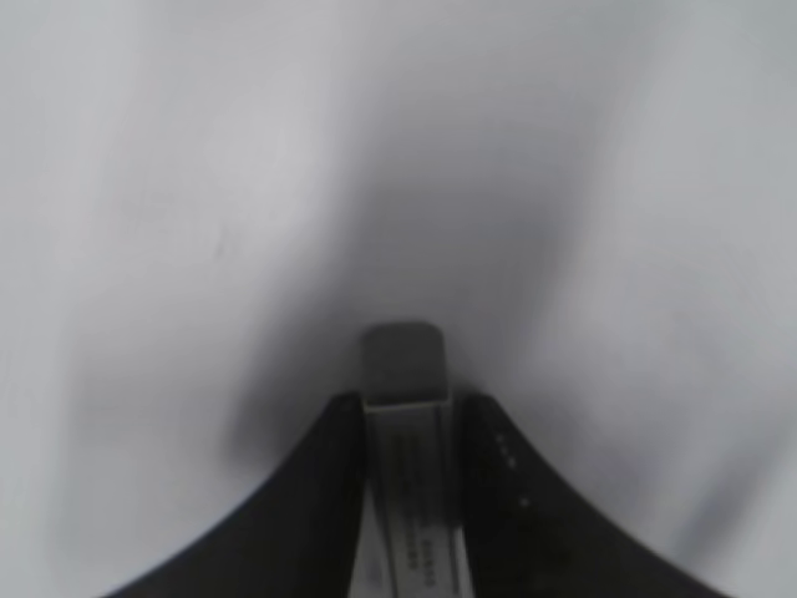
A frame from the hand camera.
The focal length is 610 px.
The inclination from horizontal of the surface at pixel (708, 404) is 0 degrees.
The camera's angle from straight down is 21 degrees.
